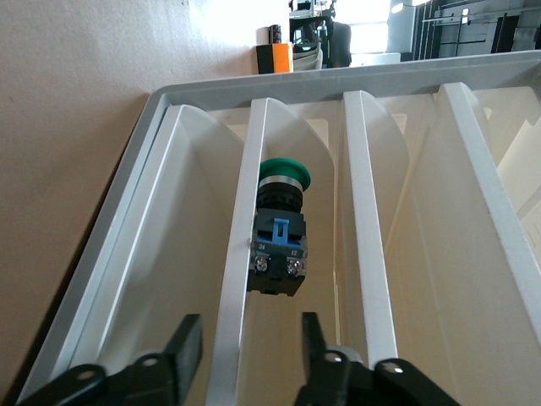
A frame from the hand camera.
distance from the drawer at 245,211 to pixel 92,325 is roughly four inches
The drawer at 245,211 is at a depth of seven inches.
Of the green-capped button at 279,228 and pixel 68,387, the more remote from the camera is the green-capped button at 279,228.
Pixel 467,81 is at a depth of nine inches.
The depth at pixel 492,64 is nine inches.
